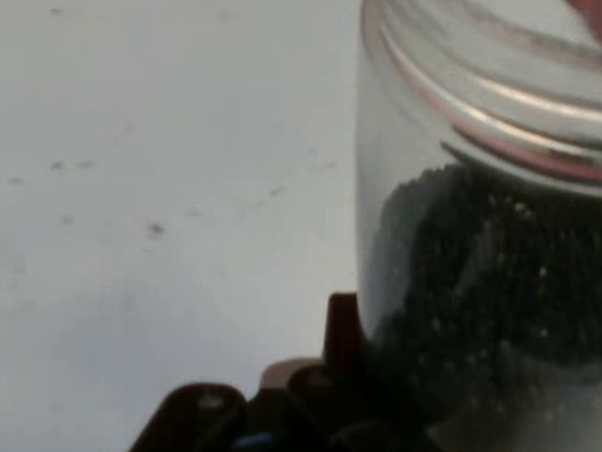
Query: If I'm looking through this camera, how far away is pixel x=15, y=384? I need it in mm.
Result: 326mm.
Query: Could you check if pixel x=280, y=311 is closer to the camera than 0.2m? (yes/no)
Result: No.
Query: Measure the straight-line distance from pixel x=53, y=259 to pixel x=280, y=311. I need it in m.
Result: 0.091m.
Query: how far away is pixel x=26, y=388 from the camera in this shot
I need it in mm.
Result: 325mm.
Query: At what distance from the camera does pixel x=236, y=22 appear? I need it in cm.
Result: 46.5cm.
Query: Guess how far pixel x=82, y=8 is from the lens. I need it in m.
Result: 0.466m.
